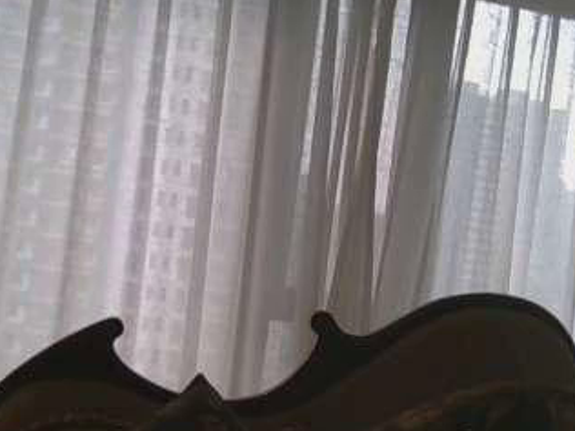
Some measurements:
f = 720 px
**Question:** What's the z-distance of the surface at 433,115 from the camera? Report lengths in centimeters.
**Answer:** 265.4 cm

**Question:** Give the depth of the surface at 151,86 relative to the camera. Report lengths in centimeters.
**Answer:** 240.1 cm

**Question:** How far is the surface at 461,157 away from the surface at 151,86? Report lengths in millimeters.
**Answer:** 1137 mm

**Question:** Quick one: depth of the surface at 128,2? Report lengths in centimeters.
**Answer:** 239.8 cm

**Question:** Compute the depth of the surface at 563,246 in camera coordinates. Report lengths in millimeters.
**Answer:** 2738 mm

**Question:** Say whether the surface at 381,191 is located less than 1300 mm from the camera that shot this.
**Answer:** no

